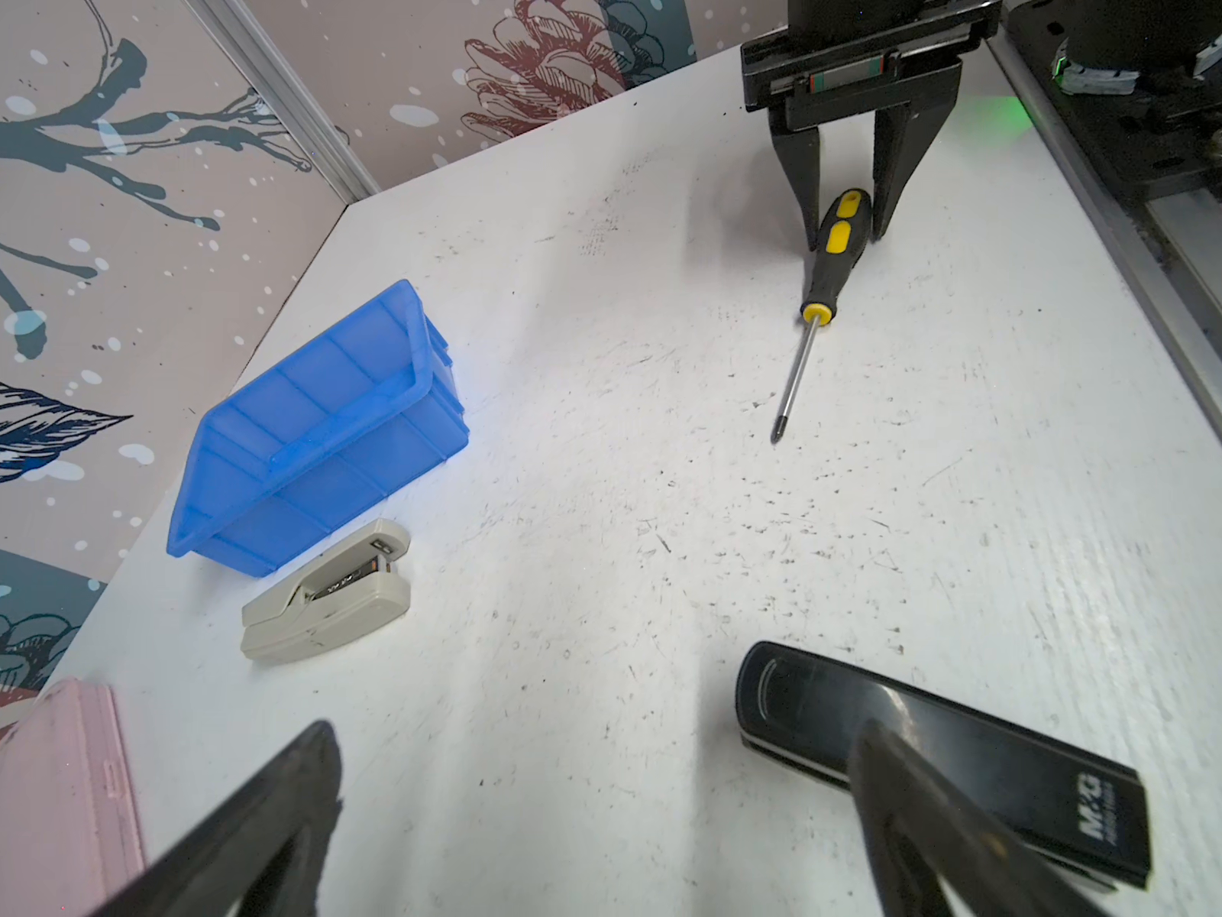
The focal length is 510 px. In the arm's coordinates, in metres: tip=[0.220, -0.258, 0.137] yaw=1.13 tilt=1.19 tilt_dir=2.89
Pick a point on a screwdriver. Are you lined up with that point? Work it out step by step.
Screwdriver: at (832, 247)
Spot straight below the gripper: (733, 817)
Error right in the picture ~ 0.104 m
Error up in the picture ~ 0.241 m
Picture right, in the arm's axes = (cos(yaw), sin(yaw)) = (cos(1.13), sin(1.13)) = (0.427, 0.904)
Picture up, in the arm's axes = (-sin(yaw), cos(yaw)) = (-0.904, 0.427)
Move = error right * picture right + error up * picture up = 0.104 * (0.427, 0.904) + 0.241 * (-0.904, 0.427) = (-0.173, 0.197) m
Target = tip + move = (0.220, -0.258) + (-0.173, 0.197) = (0.047, -0.061) m
Length of the move = sqrt((-0.173)**2 + 0.197**2) = 0.262 m
Lined up (within 0.02 m)? 0.262 >= 0.02, so no
